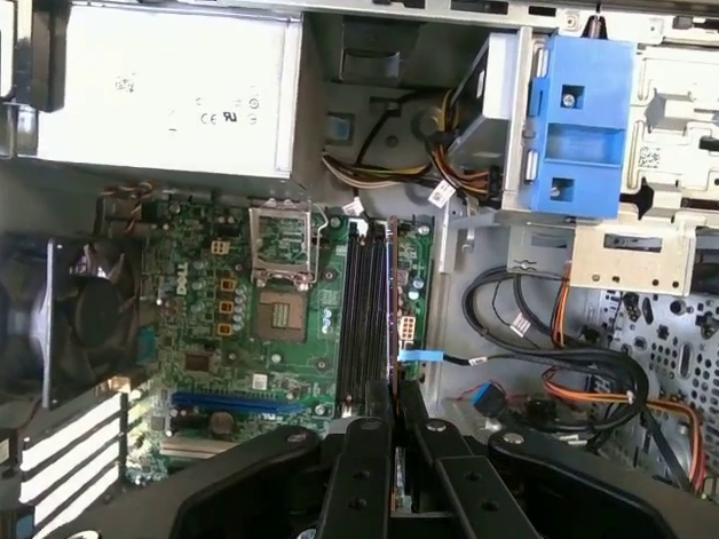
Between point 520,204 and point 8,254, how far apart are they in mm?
259

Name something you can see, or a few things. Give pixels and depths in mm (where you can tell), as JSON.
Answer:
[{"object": "blue drive bracket", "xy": [578, 121], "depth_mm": 210}, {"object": "ram", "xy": [392, 327]}]

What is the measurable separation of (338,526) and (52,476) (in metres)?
0.311

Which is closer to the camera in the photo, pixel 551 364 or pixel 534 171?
pixel 534 171

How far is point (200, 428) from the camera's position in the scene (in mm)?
377

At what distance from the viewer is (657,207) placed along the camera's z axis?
0.713 ft

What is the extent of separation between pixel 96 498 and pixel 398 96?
40.1cm

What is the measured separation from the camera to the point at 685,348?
0.275 m

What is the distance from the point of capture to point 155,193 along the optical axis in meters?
0.365

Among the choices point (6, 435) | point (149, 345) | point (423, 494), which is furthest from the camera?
point (149, 345)

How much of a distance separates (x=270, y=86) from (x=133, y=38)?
7.2 cm

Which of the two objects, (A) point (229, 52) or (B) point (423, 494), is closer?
(B) point (423, 494)

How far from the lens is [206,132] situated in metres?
0.225

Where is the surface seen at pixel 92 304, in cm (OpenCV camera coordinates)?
(-16.1, 2.1, 27.0)

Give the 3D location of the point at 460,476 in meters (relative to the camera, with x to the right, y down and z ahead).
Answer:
(0.021, 0.042, 0.091)

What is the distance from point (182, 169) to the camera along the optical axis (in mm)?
227

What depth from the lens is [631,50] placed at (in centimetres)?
20.9

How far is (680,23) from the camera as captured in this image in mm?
212
